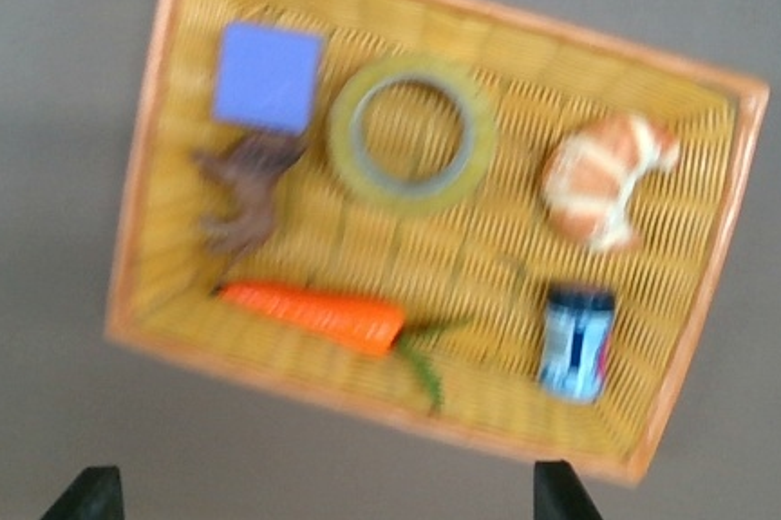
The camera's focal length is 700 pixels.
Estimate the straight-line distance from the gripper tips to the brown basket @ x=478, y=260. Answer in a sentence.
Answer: I estimate 381 mm.
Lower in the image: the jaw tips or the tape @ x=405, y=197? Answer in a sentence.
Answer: In the image, the jaw tips appear lower than the tape @ x=405, y=197.
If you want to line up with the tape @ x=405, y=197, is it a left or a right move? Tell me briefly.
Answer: Right, judging by the image.
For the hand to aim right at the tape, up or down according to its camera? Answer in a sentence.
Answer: Move up in the image.
